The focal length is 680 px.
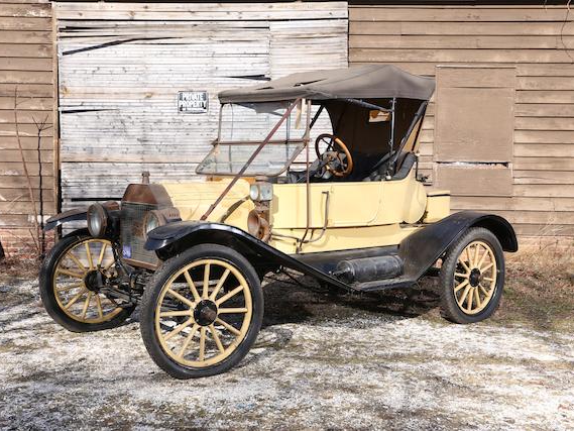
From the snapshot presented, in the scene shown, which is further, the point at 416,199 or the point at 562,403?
the point at 416,199

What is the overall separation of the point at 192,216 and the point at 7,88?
4694mm

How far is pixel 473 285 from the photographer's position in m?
5.64

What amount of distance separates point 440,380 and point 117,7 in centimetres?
607

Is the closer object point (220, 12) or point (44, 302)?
point (44, 302)

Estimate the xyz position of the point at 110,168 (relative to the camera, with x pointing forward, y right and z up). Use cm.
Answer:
(830, -215, 58)

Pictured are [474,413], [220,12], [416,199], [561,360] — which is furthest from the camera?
[220,12]

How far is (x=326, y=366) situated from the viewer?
443cm

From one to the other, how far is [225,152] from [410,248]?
1662 mm

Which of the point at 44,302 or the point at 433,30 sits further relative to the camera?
the point at 433,30

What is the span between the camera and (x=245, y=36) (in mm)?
8222

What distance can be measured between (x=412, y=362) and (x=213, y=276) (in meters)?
1.61

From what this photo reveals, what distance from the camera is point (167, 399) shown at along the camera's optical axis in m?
3.80

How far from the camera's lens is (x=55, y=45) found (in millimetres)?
8146

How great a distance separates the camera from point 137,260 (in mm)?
4869

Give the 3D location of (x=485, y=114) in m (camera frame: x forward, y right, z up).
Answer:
(8.27, 2.40, 1.22)

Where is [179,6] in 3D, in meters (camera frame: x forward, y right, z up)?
(8.21, -1.30, 2.51)

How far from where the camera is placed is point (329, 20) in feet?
26.9

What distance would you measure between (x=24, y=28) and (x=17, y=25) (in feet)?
0.29

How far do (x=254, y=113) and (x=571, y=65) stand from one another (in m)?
4.88

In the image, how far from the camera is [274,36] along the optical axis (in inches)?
324

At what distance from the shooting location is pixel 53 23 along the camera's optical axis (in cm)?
815

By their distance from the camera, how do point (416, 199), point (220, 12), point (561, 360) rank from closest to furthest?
point (561, 360)
point (416, 199)
point (220, 12)
